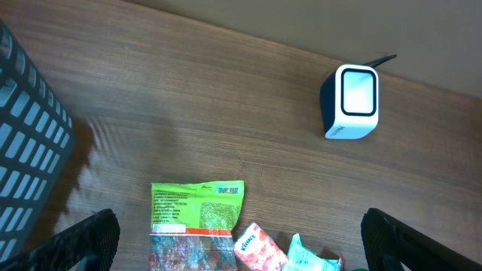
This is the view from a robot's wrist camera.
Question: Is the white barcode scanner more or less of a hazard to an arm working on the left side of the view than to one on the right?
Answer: Less.

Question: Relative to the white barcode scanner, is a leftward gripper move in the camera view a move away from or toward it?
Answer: Away from.

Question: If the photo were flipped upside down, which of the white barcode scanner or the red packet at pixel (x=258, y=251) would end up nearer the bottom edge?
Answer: The white barcode scanner.

